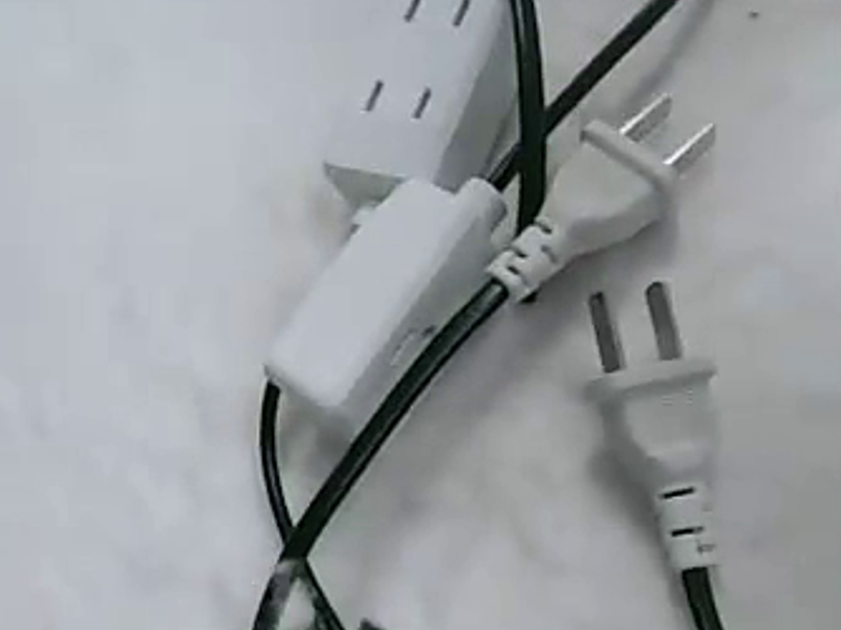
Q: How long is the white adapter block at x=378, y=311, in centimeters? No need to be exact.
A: 5 centimeters end to end.
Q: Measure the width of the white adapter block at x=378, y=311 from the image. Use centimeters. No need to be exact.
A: 2 centimeters, roughly.
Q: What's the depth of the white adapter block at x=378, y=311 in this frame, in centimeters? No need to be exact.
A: Estimated at 19 centimeters.
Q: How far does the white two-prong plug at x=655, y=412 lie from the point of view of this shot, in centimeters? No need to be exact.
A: Roughly 20 centimeters from the viewpoint.
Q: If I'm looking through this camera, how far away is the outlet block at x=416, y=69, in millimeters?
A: It's 218 millimeters away.
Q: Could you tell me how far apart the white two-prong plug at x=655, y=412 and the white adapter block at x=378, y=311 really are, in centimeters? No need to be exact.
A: Approximately 5 centimeters.
